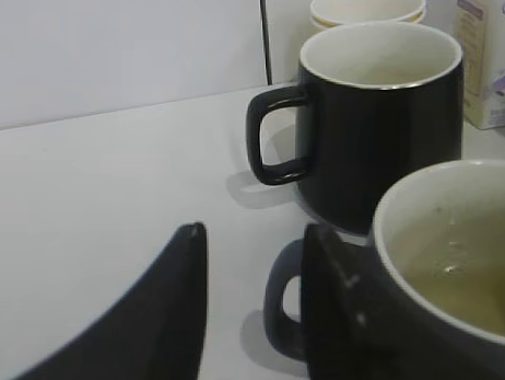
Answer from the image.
alignment offset from the gripper axis to the cup seen at (368, 2): 0.083 m to the right and 0.018 m up
jaw tips to the cup seen at (368, 2) forward along the gripper's axis: 0.270 m
gripper advance to level with the black mug seen at (376, 98): 0.131 m
gripper lateral delta to the black mug seen at (376, 98): 0.058 m to the right
